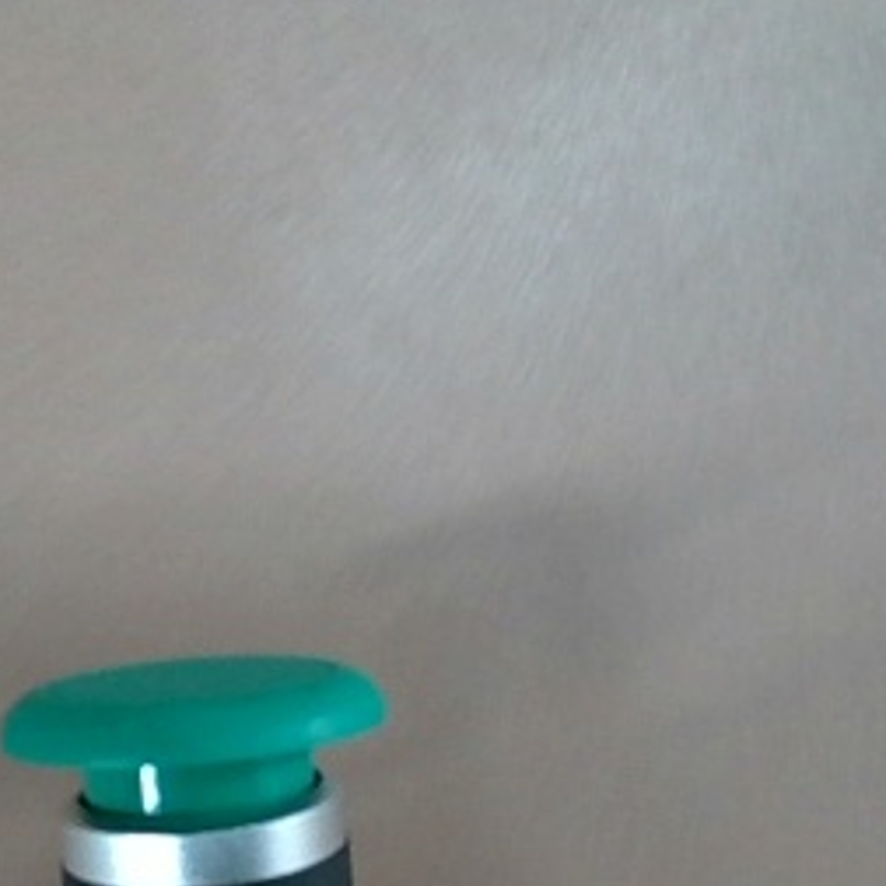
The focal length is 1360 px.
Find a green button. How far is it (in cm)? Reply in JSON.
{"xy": [187, 744], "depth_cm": 12.7}
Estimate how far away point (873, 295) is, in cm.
18.9
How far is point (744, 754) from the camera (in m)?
0.20
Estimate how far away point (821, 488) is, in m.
0.19
